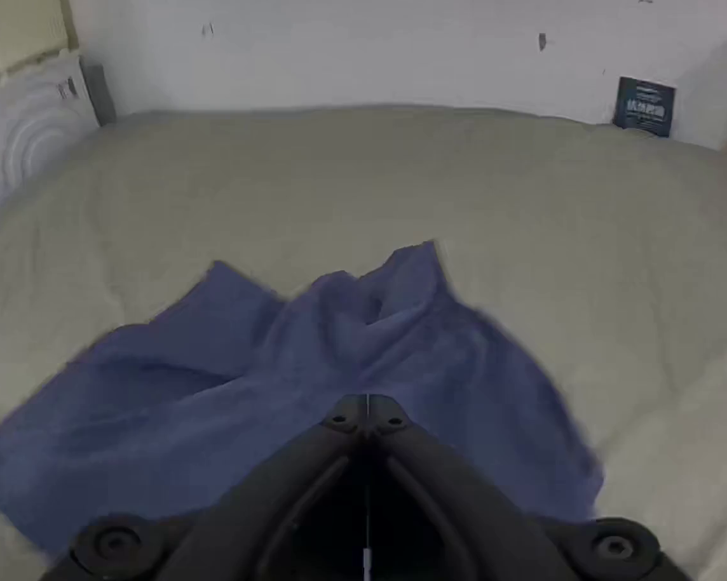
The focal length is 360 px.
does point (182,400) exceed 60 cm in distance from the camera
no
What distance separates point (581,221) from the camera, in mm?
417 mm
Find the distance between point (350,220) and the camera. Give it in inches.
18.1 in
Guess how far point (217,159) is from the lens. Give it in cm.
66.1 cm
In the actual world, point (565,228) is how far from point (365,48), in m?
0.726 m
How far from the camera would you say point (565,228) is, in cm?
40.8 cm
